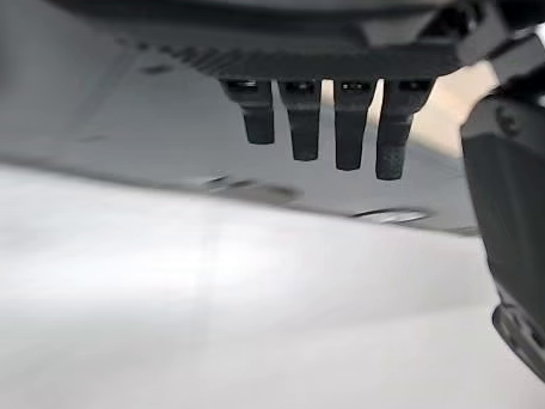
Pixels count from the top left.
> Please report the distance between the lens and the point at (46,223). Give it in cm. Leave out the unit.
55
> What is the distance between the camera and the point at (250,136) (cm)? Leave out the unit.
14
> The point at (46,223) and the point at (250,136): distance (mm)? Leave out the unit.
512
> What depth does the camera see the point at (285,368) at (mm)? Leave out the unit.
721
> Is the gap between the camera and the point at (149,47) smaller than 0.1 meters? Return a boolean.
True
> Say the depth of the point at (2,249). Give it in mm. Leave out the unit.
523
